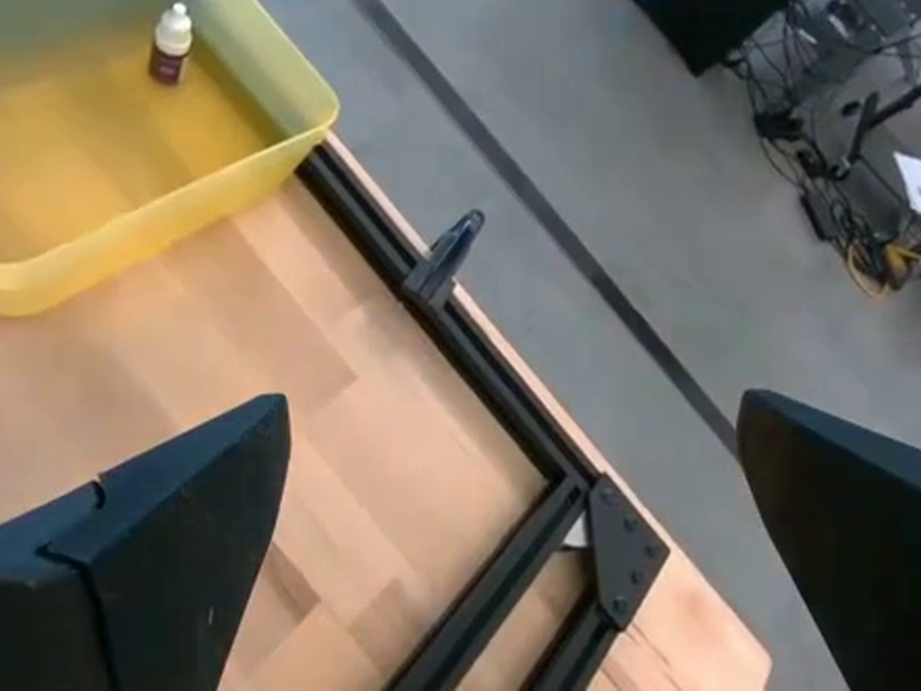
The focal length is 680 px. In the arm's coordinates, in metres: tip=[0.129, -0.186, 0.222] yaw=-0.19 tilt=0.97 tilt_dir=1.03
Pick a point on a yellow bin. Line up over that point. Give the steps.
Yellow bin: pixel (52, 162)
Going straight down, the gripper lands at: (244, 598)
Offset right in the image ≈ -0.125 m
Offset up in the image ≈ 0.188 m
Image right, in the arm's axes = (cos(yaw), sin(yaw)) = (cos(-0.19), sin(-0.19)) = (0.982, -0.189)
Image up, in the arm's axes = (-sin(yaw), cos(yaw)) = (0.189, 0.982)
Move = offset right × image right + offset up × image up = -0.125 × (0.982, -0.189) + 0.188 × (0.189, 0.982) = (-0.087, 0.208) m
Target = tip + move = (0.129, -0.186) + (-0.087, 0.208) = (0.042, 0.022) m
Distance to move = √((-0.087)² + 0.208²) = 0.225 m
Lined up already (within 0.02 m)? 0.225 ≥ 0.02, so no
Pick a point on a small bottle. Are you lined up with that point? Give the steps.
Small bottle: pixel (173, 36)
Going straight down, the gripper lands at: (244, 598)
Offset right in the image ≈ -0.089 m
Offset up in the image ≈ 0.260 m
Image right, in the arm's axes = (cos(yaw), sin(yaw)) = (cos(-0.19), sin(-0.19)) = (0.982, -0.189)
Image up, in the arm's axes = (-sin(yaw), cos(yaw)) = (0.189, 0.982)
Move = offset right × image right + offset up × image up = -0.089 × (0.982, -0.189) + 0.260 × (0.189, 0.982) = (-0.038, 0.272) m
Target = tip + move = (0.129, -0.186) + (-0.038, 0.272) = (0.091, 0.086) m
Distance to move = √((-0.038)² + 0.272²) = 0.275 m
Lined up (within 0.02 m)? 0.275 ≥ 0.02, so no
